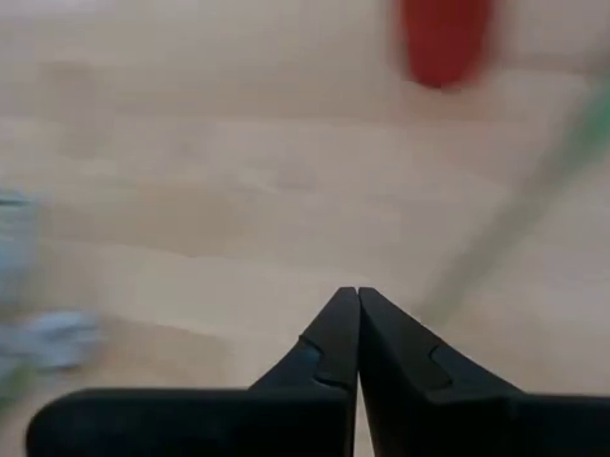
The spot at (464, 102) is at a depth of 10 inches.
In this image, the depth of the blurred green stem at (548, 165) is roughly 9 inches.
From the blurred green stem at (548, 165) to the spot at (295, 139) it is 6 inches.
